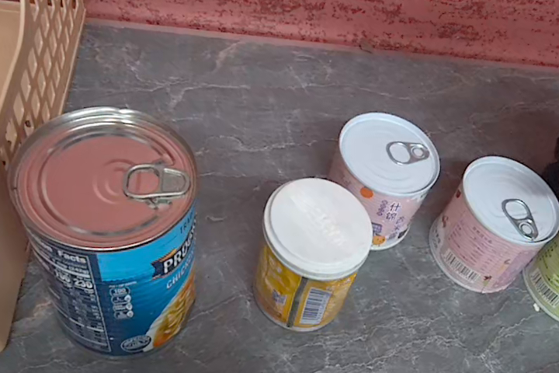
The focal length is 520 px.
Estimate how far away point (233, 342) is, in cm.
34.0
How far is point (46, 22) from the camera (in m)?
0.37
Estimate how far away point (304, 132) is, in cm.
45.9
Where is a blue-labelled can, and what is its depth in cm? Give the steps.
Position in the image: (105, 165)
Opposite edges: (77, 110), (166, 342)
Apparent size = √((166 − 77)² + (342 − 110)²) = 248 px
Physical size ≈ 13.0 cm
Depth = focal length × physical size / apparent size = 520 × 13.0 / 248 = 27.3 cm
